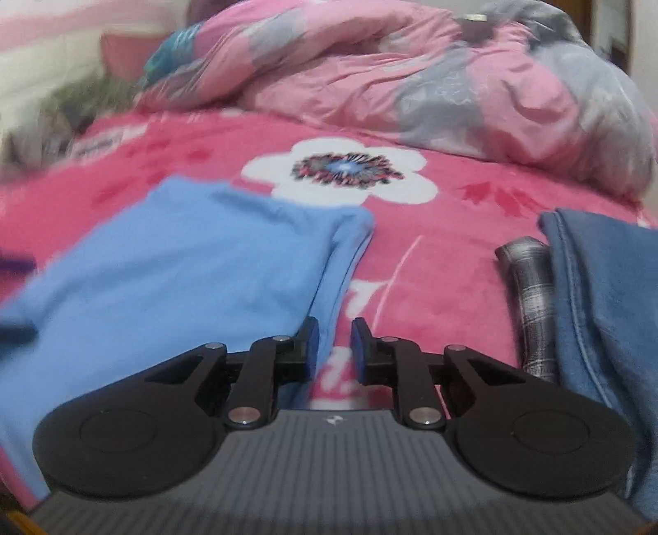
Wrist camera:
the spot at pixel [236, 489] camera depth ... 3.7 cm
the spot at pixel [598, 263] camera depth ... 11.8 cm
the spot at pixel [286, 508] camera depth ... 3.4 cm
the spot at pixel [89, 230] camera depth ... 24.3 cm
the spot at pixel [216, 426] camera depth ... 5.1 cm
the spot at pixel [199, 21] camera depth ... 81.4 cm
